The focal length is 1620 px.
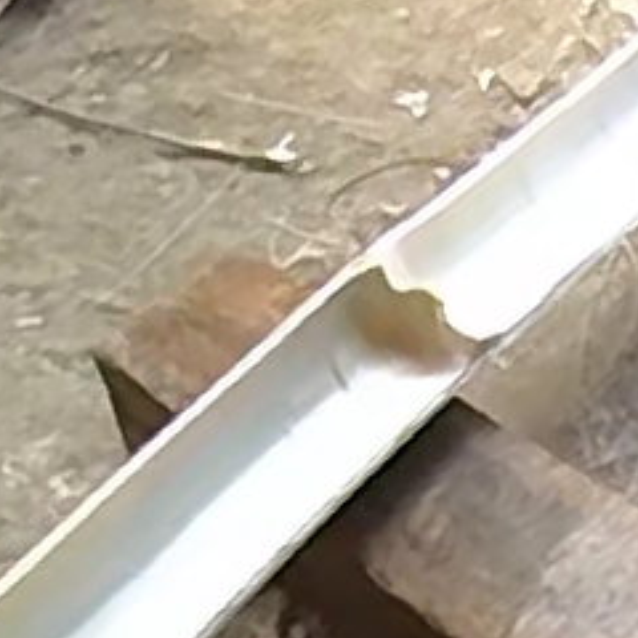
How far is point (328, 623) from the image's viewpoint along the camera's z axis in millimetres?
816

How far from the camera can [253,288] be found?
840 millimetres

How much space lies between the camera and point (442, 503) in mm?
740

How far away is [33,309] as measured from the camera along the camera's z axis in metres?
0.997

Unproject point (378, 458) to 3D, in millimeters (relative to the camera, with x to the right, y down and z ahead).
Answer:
(28, 66, 762)

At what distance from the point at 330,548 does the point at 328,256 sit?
0.254m

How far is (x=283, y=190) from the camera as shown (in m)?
1.028

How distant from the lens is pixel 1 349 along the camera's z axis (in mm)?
979

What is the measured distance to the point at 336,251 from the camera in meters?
0.971

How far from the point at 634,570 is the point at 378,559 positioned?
11.4cm

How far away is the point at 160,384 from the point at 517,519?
0.630ft

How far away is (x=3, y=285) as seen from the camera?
3.338ft

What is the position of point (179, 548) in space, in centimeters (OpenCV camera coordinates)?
(-6.2, 10.2, 72.3)

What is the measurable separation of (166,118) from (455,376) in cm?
40.1

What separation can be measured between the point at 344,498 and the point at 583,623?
0.132 m

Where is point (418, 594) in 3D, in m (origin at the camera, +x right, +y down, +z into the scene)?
(0.044, 0.121, 0.710)

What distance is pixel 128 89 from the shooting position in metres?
1.127
